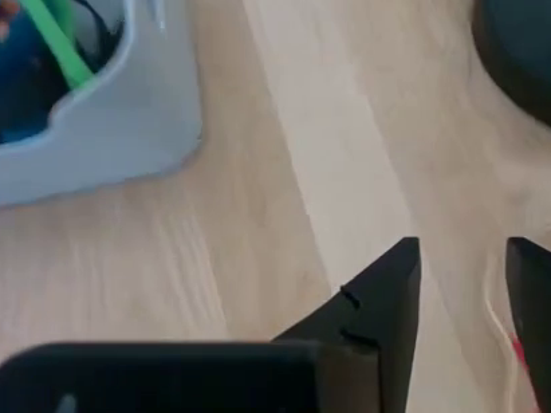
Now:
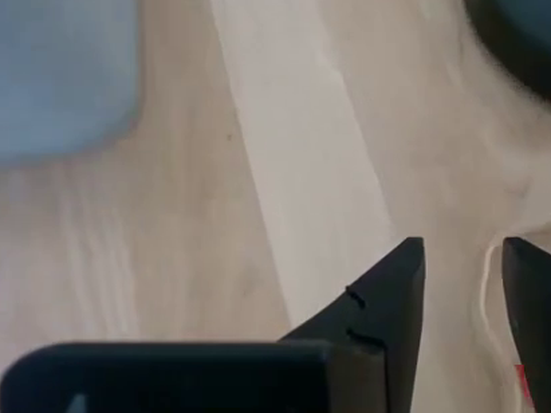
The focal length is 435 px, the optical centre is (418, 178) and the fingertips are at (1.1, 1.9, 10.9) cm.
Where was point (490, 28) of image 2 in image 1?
[493, 62]
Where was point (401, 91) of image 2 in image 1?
[419, 114]
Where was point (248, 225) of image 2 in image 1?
[299, 233]
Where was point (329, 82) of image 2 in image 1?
[357, 107]
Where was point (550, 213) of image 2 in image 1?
[547, 221]
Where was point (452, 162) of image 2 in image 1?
[463, 176]
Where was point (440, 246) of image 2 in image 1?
[452, 248]
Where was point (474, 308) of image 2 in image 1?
[482, 304]
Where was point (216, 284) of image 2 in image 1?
[278, 284]
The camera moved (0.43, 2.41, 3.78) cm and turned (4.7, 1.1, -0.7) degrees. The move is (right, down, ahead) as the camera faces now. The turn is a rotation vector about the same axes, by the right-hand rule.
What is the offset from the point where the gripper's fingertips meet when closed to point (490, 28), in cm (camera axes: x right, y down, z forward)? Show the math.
Same point in image 1: (493, 62)
Lens distortion: small
With the camera's turn undone = (493, 62) rotated by (-4.7, -1.1, 0.7) degrees = (484, 101)
Shift in y = 101 − 28 = 73 px
Pixels from centre = 101 − 178 = -77 px
Depth = (focal length × move down − pixels from centre × move ahead) ÷ shift = (435 × 2.41 − (-77) × 3.78) ÷ 73 = (1048.35 − (-291.06)) ÷ 73 = 1339.41 ÷ 73 = 18.3 cm
Right of the camera = (x − centre x) × depth ÷ focal length = (490 − 418) × 18.3 ÷ 435 = 3.0 cm
Down from the camera = (y − centre y) × depth ÷ focal length = (28 − 178) × 18.3 ÷ 435 = -6.3 cm
From the fingertips = (right, down, depth) − fingertips = (3.0, -6.3, 18.3) − (1.1, 1.9, 10.9) = (1.9, -8.2, 7.4) cm
Between the fingers? no
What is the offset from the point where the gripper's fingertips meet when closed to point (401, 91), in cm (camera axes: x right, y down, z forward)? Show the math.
Same point in image 1: (419, 114)
Lens distortion: small
With the camera's turn undone = (419, 114) rotated by (-4.7, -1.1, 0.7) degrees = (411, 150)
Shift in y = 150 − 91 = 59 px
Pixels from centre = 150 − 178 = -28 px
Depth = (focal length × move down − pixels from centre × move ahead) ÷ shift = (435 × 2.41 − (-28) × 3.78) ÷ 59 = (1048.35 − (-105.84)) ÷ 59 = 1154.19 ÷ 59 = 19.6 cm
Right of the camera = (x − centre x) × depth ÷ focal length = (401 − 418) × 19.6 ÷ 435 = -0.8 cm
Down from the camera = (y − centre y) × depth ÷ focal length = (91 − 178) × 19.6 ÷ 435 = -3.9 cm
From the fingertips = (right, down, depth) − fingertips = (-0.8, -3.9, 19.6) − (1.1, 1.9, 10.9) = (-1.9, -5.8, 8.7) cm
Between the fingers? no
